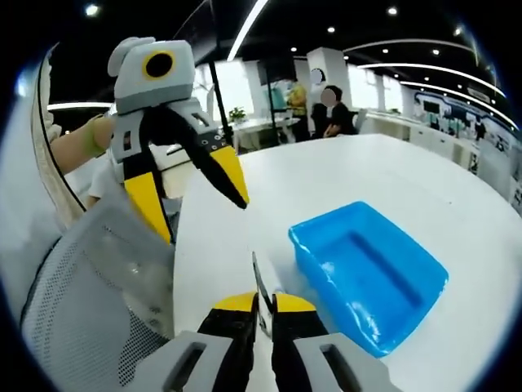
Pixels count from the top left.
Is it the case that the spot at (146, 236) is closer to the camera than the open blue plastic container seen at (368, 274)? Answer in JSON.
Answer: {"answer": false}
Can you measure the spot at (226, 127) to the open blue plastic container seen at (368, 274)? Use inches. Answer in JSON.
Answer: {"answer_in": 36.4}
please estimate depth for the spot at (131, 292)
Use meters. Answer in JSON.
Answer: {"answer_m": 0.173}
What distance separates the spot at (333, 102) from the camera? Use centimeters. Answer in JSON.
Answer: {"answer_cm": 156.4}
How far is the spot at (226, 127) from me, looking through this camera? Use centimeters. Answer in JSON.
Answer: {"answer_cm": 85.2}
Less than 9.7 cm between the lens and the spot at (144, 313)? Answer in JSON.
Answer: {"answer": false}
